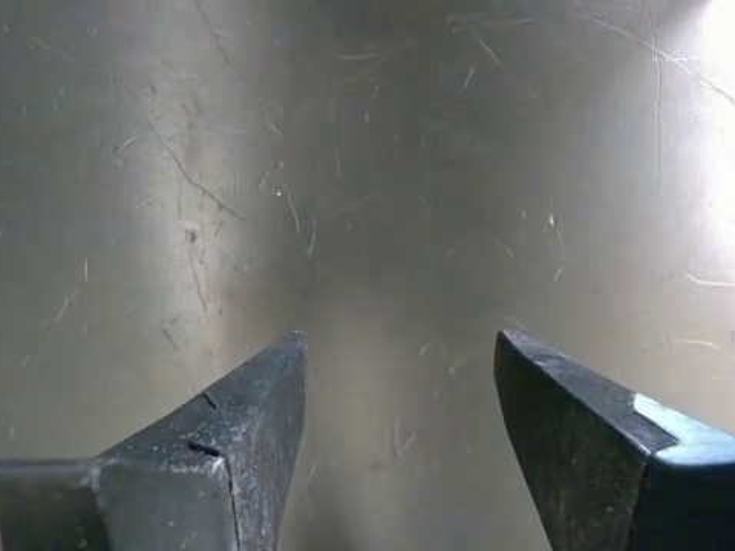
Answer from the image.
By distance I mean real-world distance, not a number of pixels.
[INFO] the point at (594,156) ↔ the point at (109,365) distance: 30.1 centimetres
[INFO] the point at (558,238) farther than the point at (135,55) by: 4.1 centimetres
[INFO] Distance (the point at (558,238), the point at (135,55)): 25.5 centimetres
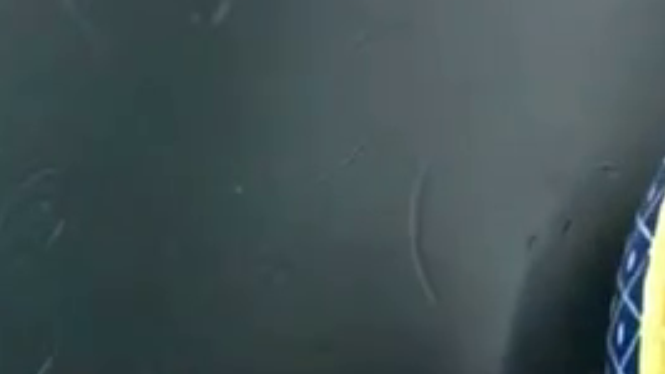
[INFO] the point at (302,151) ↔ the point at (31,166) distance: 4.6 centimetres
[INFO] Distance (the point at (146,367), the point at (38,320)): 2.0 centimetres
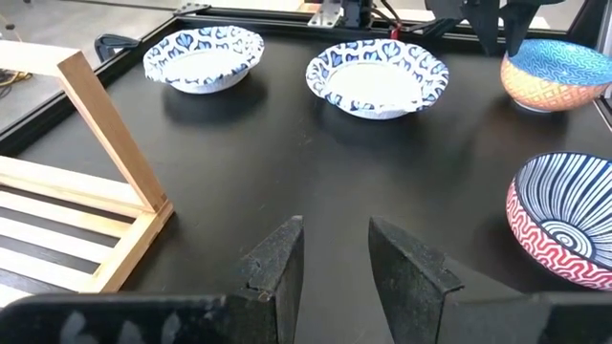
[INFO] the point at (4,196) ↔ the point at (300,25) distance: 50.0 centimetres
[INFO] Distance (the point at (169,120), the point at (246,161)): 14.1 centimetres
